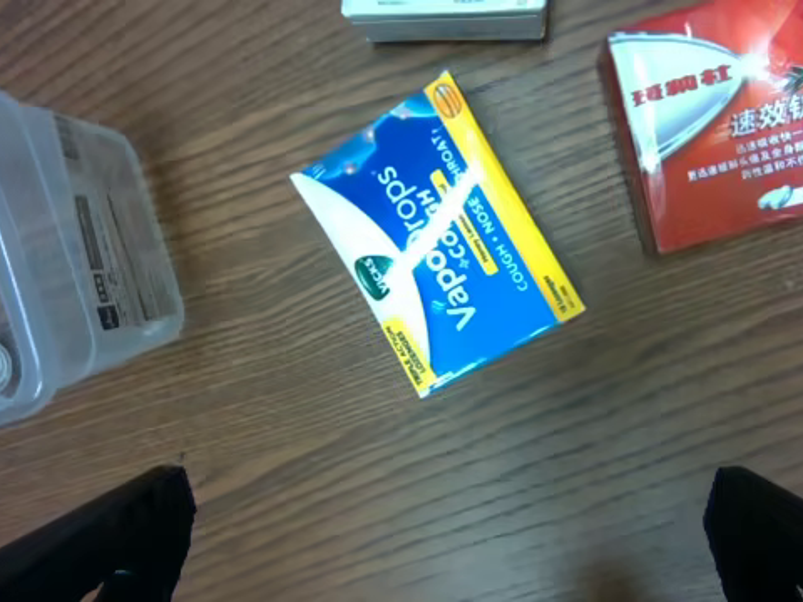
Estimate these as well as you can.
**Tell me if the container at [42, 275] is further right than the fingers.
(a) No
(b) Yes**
a

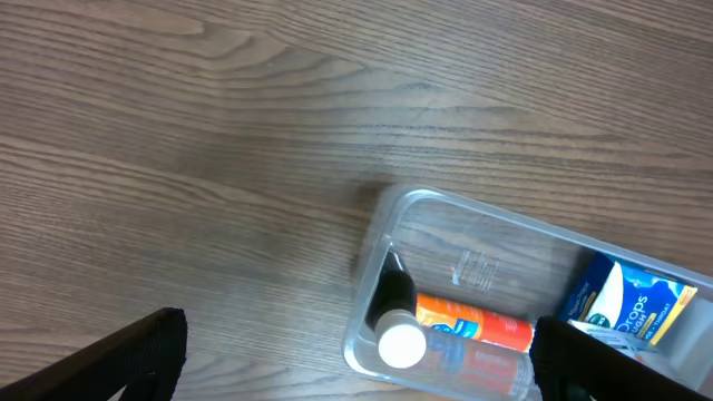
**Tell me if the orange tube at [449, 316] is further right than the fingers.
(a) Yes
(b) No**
a

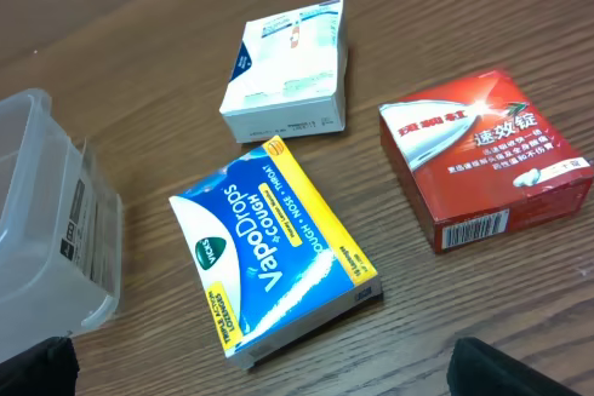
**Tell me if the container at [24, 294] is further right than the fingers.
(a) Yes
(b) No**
b

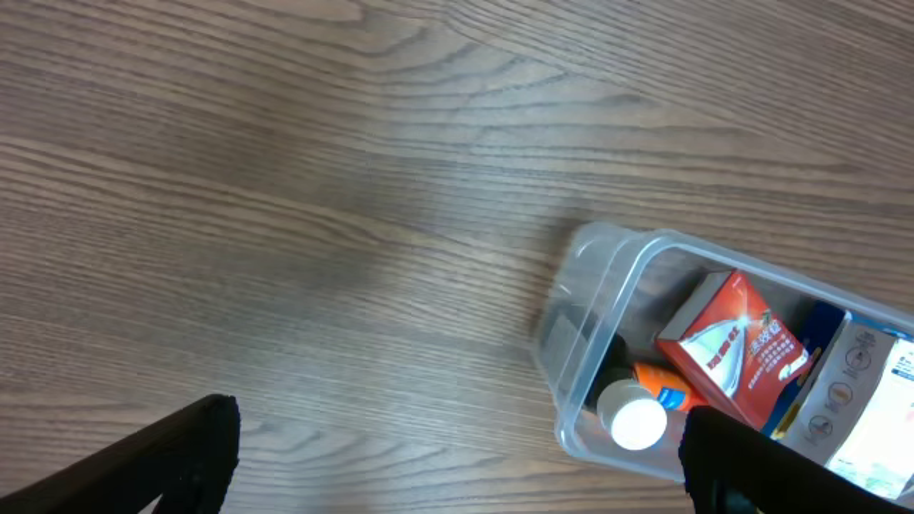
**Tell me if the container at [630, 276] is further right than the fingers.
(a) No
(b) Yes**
b

